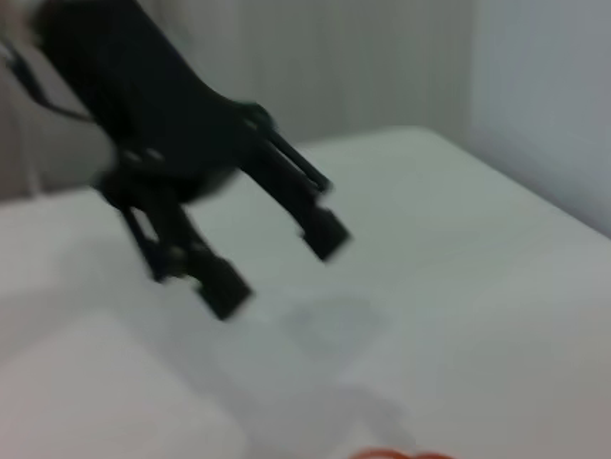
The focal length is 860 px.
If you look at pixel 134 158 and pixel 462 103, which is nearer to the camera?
pixel 134 158

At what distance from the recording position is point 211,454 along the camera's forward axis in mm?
479

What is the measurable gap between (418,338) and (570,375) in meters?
0.10

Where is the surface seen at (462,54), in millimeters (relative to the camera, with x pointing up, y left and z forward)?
(179, -161, 875)

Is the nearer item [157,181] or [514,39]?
[157,181]

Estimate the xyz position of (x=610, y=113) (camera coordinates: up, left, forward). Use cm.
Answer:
(9.4, -24.6, 69.0)

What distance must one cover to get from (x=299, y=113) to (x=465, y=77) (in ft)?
1.59

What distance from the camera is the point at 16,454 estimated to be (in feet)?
1.58

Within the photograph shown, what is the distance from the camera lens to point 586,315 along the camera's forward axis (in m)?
0.60

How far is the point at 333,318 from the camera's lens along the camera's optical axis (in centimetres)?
59.1

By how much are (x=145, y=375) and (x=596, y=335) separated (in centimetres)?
29.5

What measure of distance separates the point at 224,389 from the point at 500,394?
0.17 metres

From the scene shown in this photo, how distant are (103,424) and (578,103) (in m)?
0.47

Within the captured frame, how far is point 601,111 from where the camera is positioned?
2.292 feet

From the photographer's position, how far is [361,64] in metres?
1.09

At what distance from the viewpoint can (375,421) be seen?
0.50 m

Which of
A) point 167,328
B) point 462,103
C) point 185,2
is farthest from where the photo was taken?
point 185,2

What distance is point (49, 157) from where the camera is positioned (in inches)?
80.81

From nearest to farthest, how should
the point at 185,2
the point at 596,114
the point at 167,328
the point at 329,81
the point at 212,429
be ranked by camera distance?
the point at 212,429 → the point at 167,328 → the point at 596,114 → the point at 329,81 → the point at 185,2

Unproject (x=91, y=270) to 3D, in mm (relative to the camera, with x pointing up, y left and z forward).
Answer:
(-30, 157, 645)

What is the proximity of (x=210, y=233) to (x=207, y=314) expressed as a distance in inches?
4.46

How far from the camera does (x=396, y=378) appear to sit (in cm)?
53.6

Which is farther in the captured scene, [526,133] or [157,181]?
[526,133]
